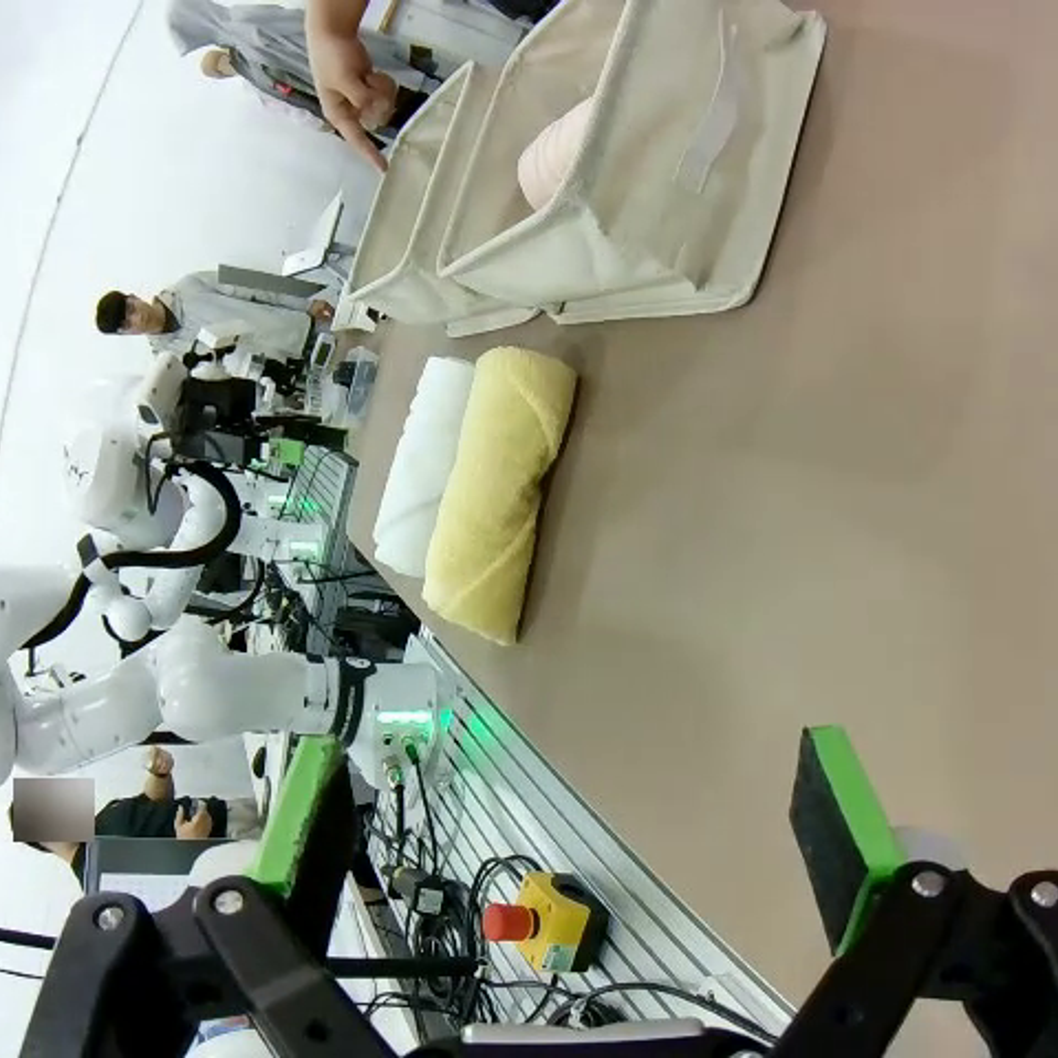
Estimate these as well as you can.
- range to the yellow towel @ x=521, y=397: 58.0 cm
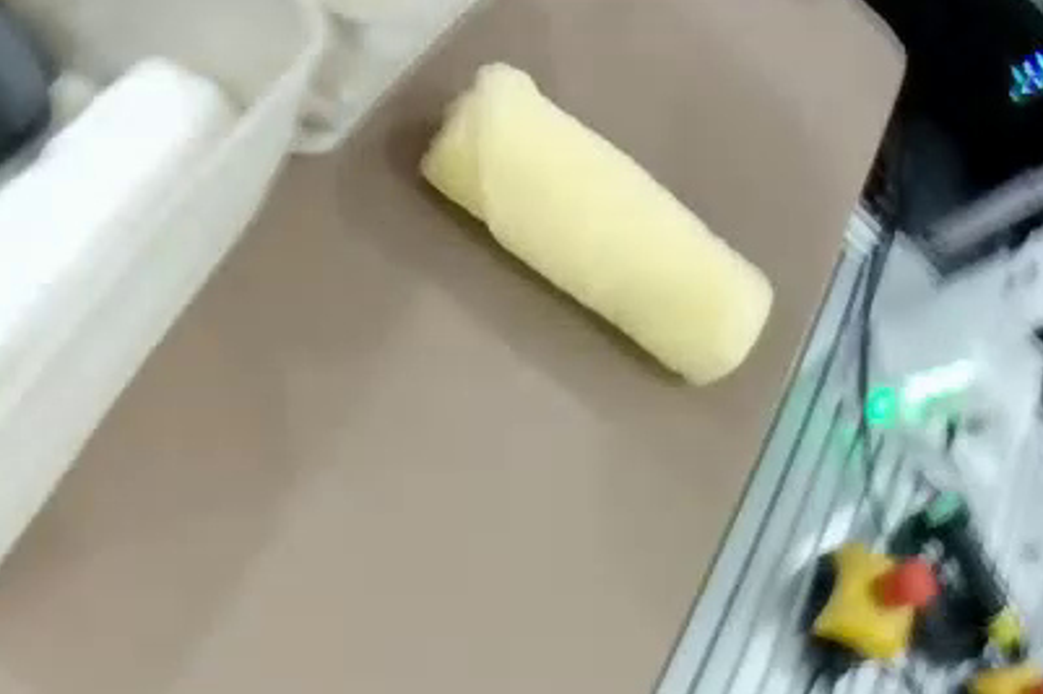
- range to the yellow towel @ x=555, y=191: 48.4 cm
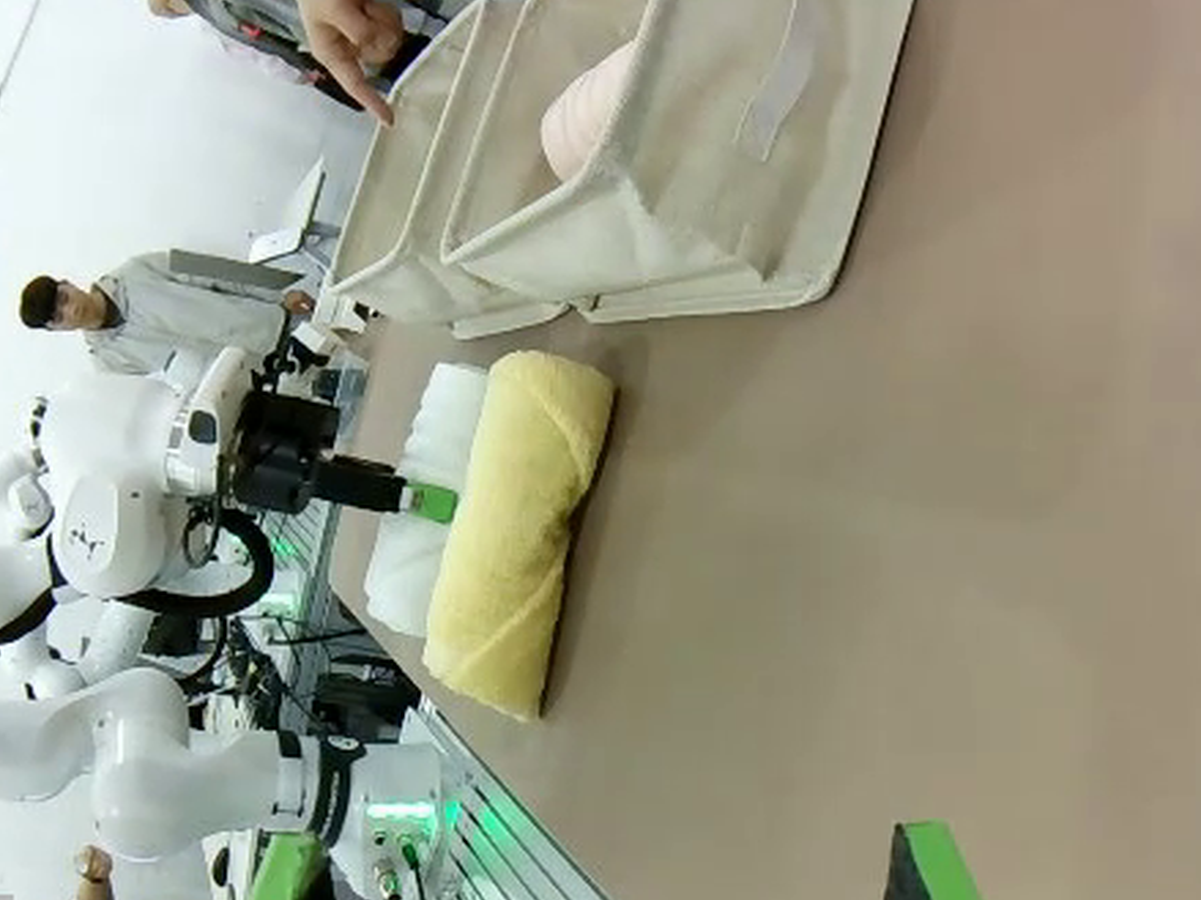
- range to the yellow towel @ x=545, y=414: 58.0 cm
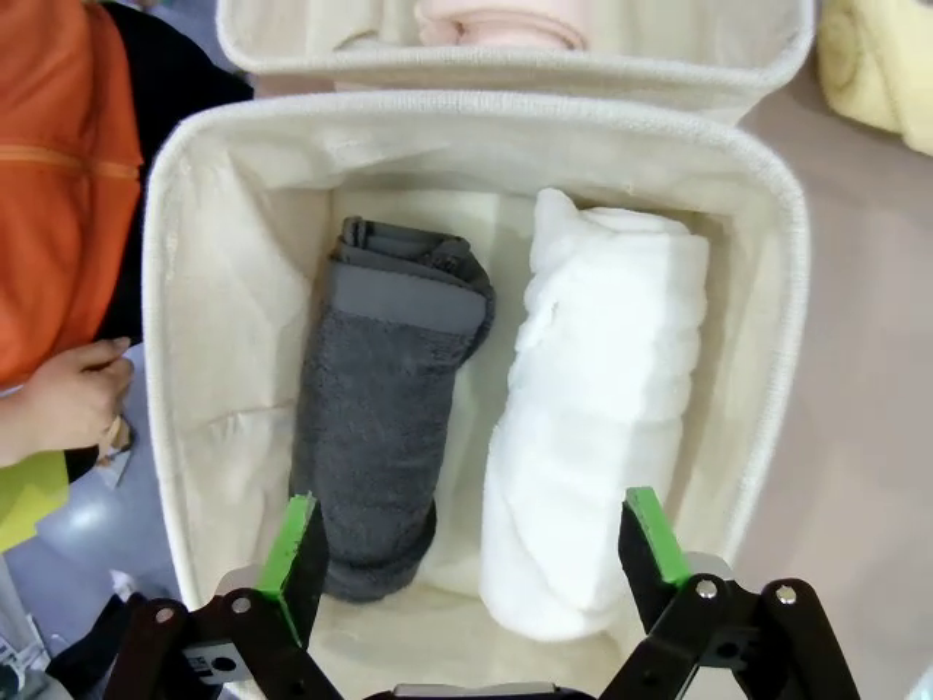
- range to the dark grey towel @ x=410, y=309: 22.2 cm
